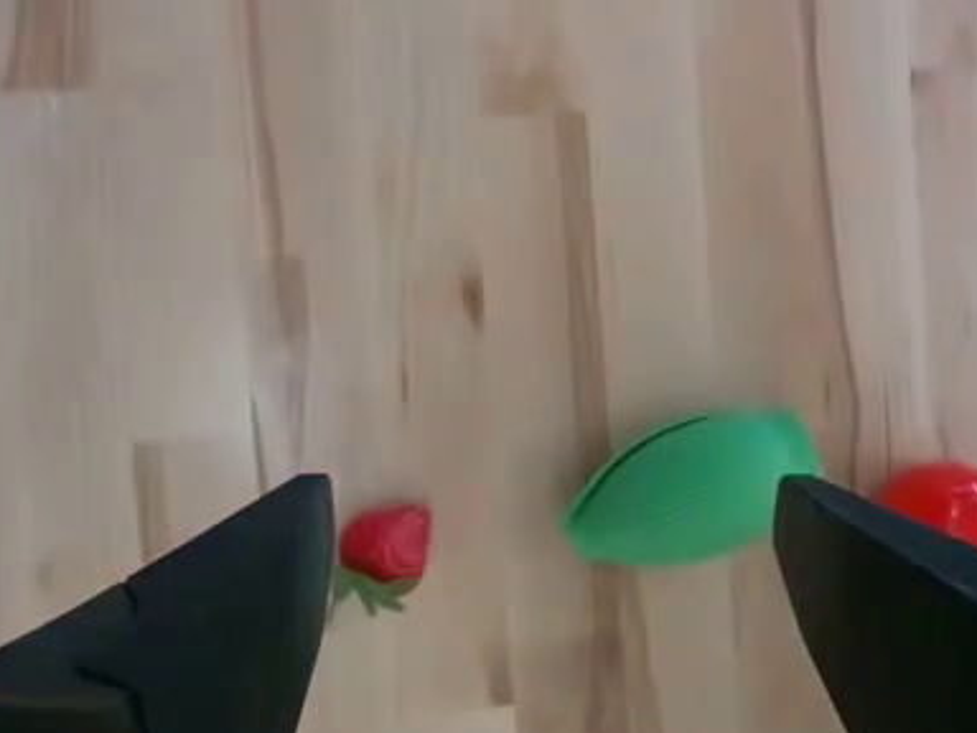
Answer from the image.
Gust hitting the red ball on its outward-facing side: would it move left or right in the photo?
Left

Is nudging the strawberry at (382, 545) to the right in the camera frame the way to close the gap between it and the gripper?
Yes

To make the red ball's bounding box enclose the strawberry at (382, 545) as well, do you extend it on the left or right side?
Left

